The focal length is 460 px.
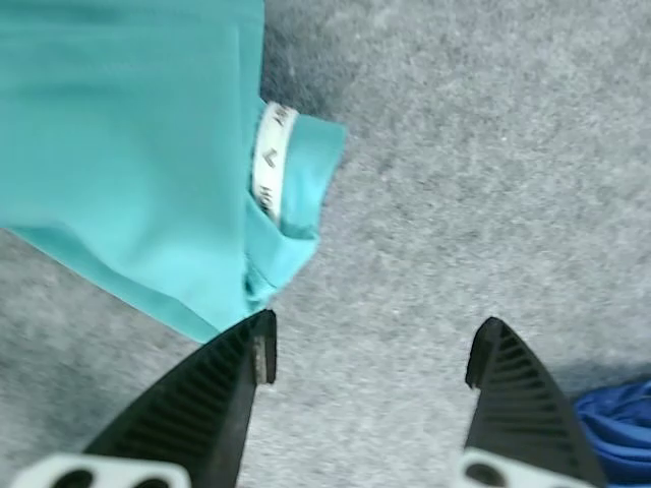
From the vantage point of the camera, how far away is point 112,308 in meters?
0.192

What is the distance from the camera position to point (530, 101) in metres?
0.182

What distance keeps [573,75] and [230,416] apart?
177mm

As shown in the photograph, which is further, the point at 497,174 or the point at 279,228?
the point at 497,174

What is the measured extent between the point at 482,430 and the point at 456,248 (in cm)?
11.9

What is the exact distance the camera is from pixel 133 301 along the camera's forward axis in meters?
0.173

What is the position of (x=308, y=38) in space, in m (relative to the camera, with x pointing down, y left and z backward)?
(-0.073, 0.004, -0.169)

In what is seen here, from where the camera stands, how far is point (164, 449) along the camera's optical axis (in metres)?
0.080

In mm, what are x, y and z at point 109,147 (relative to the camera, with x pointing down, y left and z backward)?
(-27, 63, -139)

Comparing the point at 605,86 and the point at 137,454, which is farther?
the point at 605,86

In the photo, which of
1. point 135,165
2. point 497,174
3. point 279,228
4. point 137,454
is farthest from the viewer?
point 497,174

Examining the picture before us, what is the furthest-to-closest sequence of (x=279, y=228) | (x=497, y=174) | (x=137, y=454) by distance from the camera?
(x=497, y=174)
(x=279, y=228)
(x=137, y=454)

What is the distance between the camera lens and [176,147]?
5.51 inches

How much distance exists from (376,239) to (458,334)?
6.0 cm

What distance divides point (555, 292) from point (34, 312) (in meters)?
0.223

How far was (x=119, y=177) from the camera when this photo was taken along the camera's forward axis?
139 millimetres

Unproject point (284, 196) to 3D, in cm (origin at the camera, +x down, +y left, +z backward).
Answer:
(-1.5, 1.2, -16.0)

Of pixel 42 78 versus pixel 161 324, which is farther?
pixel 161 324

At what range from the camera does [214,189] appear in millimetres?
142

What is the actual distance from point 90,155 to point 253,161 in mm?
49

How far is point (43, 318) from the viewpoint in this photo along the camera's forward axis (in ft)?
0.628

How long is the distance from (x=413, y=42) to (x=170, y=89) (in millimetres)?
91

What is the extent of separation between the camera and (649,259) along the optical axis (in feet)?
0.676
